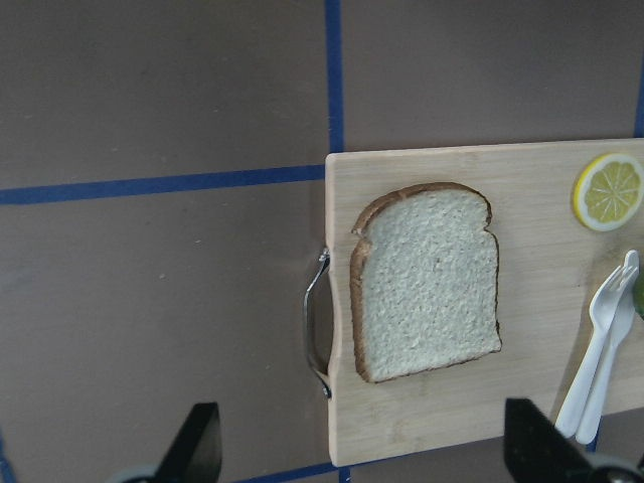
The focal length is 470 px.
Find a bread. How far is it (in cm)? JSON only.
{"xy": [426, 254], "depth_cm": 31.3}
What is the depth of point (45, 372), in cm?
30.5
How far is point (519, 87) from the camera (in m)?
0.321
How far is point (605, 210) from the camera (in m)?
0.341
